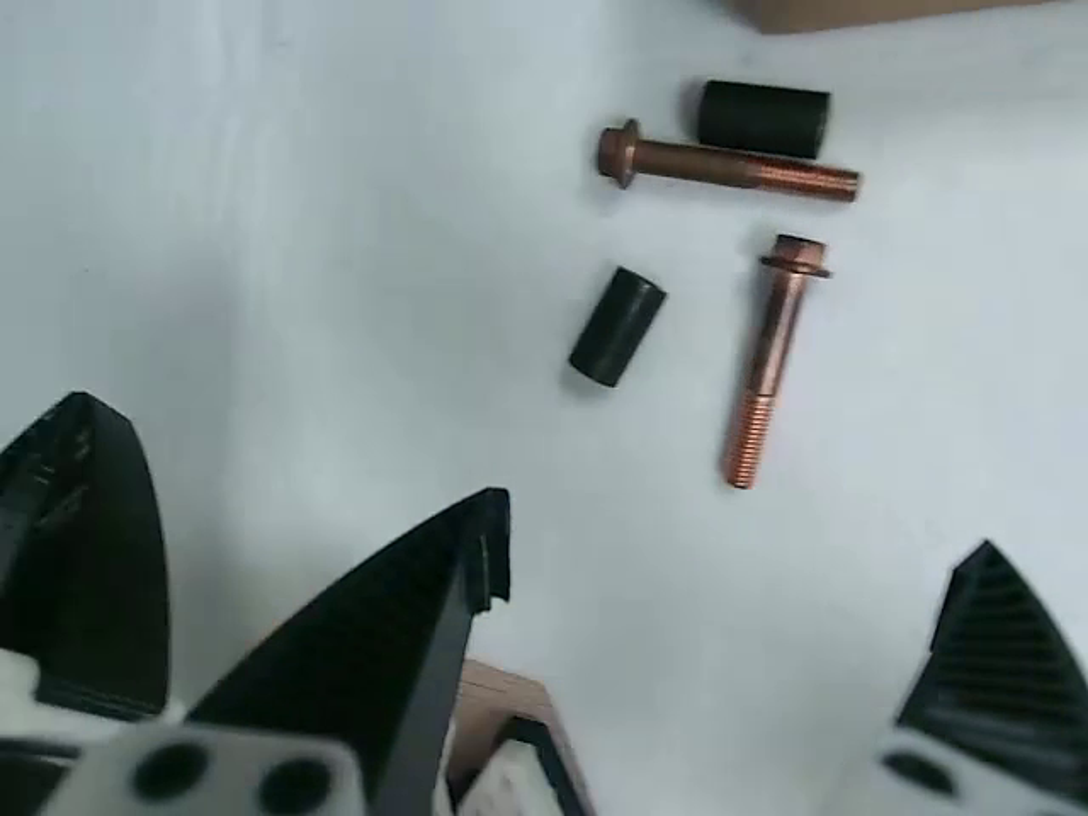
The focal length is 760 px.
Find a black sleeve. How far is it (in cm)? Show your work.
Pixel: (764, 116)
Edge pixels: (697, 110), (825, 127)
Size in the image = sqrt((825 - 697)^2 + (127 - 110)^2) = 129 px
Actual size: about 3.5 cm
Depth = focal length * actual size / size in the image = 760 * 3.5 / 129 = 20.6 cm
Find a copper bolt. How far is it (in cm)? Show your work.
Pixel: (730, 165)
Edge pixels: (597, 151), (834, 167)
Size in the image = sqrt((834 - 597)^2 + (167 - 151)^2) = 238 px
Actual size: about 6.7 cm
Depth = focal length * actual size / size in the image = 760 * 6.7 / 238 = 21.4 cm
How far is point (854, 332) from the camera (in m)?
0.218
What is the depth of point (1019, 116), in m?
0.199
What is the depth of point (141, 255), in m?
0.315
